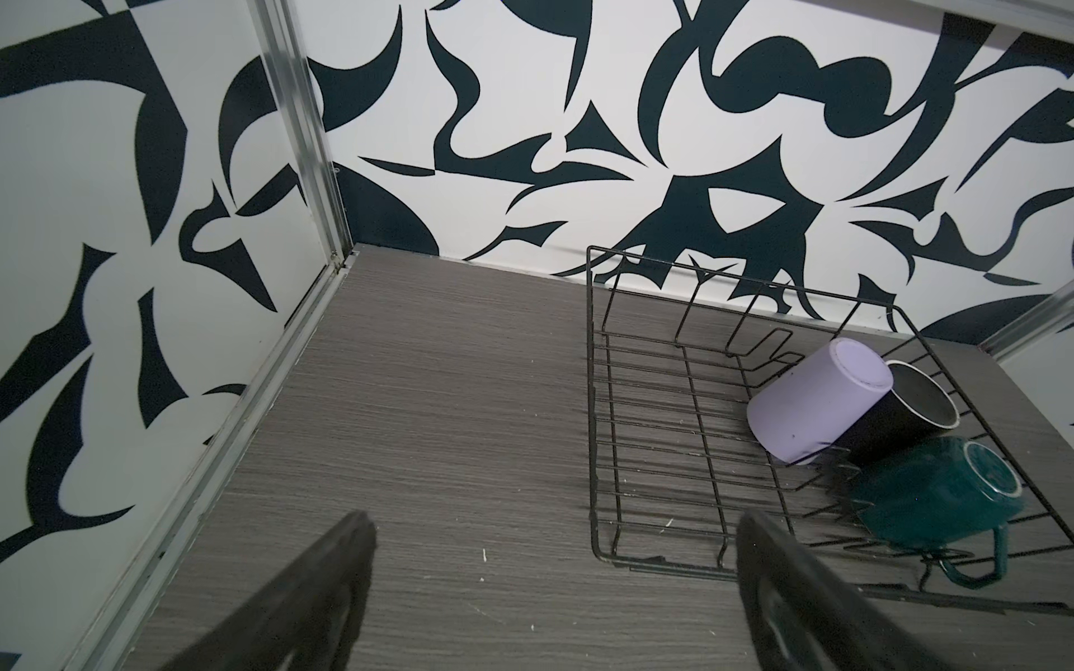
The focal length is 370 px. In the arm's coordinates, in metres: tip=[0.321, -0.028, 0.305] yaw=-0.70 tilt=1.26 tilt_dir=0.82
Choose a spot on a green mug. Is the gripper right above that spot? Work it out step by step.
Green mug: pixel (941, 492)
Spot straight below the gripper: (487, 661)
Offset right in the picture ≈ 0.391 m
Offset up in the picture ≈ 0.106 m
Picture right, in the arm's axes = (cos(yaw), sin(yaw)) = (cos(-0.70), sin(-0.70)) = (0.765, -0.644)
Picture up, in the arm's axes = (-sin(yaw), cos(yaw)) = (0.644, 0.765)
Move = offset right * picture right + offset up * picture up = 0.391 * (0.765, -0.644) + 0.106 * (0.644, 0.765) = (0.367, -0.171) m
Goal = tip + move = (0.321, -0.028) + (0.367, -0.171) = (0.688, -0.199) m
Distance to move = sqrt(0.367^2 + (-0.171)^2) = 0.405 m
Lined up (within 0.02 m)? 0.405 >= 0.02, so no
